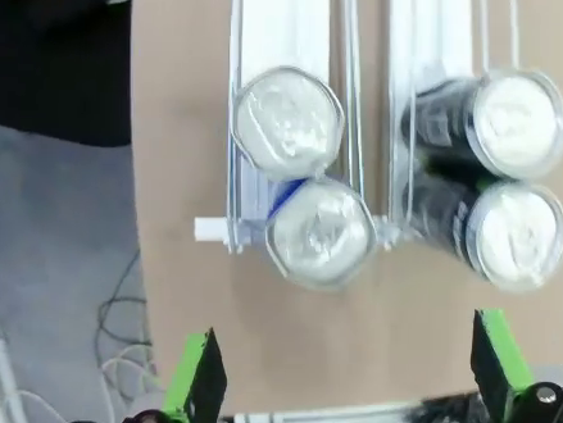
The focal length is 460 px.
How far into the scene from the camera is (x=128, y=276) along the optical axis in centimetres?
130.1

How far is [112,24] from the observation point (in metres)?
0.792

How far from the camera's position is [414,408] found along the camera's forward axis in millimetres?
528

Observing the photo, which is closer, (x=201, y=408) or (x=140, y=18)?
(x=201, y=408)

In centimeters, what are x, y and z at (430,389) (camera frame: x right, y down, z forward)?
(13.2, 16.3, 38.5)

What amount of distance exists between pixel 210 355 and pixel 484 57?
0.327 metres

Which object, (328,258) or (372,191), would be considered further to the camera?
(372,191)

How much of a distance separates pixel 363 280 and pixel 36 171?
121.5 cm

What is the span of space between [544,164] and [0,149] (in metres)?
1.460

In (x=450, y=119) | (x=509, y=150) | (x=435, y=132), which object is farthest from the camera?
(x=435, y=132)

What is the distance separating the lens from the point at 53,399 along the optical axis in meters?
1.361

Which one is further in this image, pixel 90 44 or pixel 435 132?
pixel 90 44

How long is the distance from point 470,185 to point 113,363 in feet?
4.453

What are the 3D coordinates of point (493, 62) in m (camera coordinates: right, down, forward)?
(0.173, -0.124, 0.341)

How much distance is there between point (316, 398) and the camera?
0.383 meters

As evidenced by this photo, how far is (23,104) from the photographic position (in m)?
0.829

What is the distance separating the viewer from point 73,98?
32.51 inches

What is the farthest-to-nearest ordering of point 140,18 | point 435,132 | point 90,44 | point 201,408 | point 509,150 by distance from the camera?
point 90,44
point 140,18
point 435,132
point 509,150
point 201,408

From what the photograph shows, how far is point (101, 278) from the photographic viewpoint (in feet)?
4.277

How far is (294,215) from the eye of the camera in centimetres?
21.4

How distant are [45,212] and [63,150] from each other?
0.632 feet

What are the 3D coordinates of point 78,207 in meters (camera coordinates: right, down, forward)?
(-0.596, -0.011, 1.276)

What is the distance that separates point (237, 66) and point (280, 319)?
0.203 m
